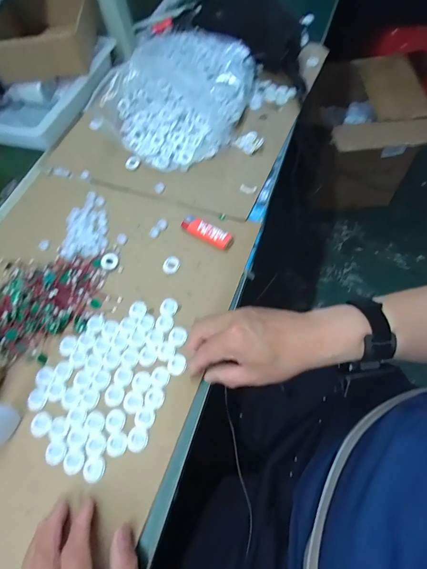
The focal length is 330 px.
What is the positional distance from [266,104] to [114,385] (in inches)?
22.21

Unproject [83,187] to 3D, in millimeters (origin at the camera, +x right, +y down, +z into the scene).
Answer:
(-227, -170, 573)

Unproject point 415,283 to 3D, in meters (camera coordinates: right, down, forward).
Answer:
(0.741, -0.003, 1.203)

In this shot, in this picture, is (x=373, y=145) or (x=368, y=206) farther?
(x=368, y=206)

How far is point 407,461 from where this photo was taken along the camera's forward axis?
30.0 centimetres

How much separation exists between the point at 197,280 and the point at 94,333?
0.154 metres

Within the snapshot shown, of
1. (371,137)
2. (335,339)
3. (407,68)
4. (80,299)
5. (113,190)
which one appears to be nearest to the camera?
(335,339)

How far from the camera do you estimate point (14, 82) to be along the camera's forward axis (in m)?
0.679

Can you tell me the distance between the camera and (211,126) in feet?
1.917

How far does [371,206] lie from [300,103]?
86.7cm

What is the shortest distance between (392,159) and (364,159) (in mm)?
101

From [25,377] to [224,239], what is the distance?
33.2cm

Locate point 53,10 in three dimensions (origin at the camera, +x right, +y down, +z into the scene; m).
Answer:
(-0.349, -0.597, 0.715)

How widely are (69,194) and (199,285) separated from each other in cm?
30.1

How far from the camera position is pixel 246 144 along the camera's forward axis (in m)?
0.560

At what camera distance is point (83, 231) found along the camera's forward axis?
51.2cm

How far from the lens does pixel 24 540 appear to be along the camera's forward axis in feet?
1.704

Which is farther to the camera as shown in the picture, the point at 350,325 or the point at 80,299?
the point at 80,299

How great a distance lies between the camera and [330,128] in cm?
112.2

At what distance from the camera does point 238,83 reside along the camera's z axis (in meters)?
0.611

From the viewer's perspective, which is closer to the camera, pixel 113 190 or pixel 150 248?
pixel 150 248

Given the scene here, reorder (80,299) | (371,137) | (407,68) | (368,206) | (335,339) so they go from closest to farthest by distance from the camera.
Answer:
1. (335,339)
2. (80,299)
3. (371,137)
4. (407,68)
5. (368,206)

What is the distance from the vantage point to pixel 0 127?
1.993 feet
